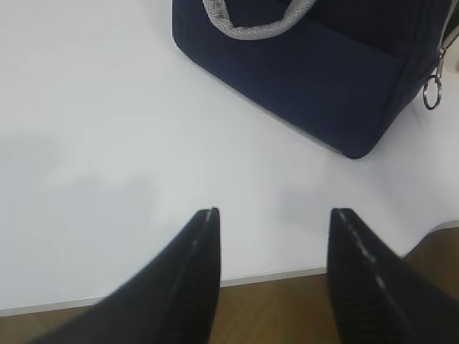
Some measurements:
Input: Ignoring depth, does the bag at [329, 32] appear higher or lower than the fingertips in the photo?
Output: The bag at [329, 32] is higher in the photo.
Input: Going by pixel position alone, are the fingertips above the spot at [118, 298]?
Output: Yes.
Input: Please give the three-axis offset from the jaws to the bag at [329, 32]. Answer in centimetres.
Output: Using the gripper's own axes, the move from the fingertips to the bag is 3.8 cm right, 3.5 cm up and 17.8 cm forward.
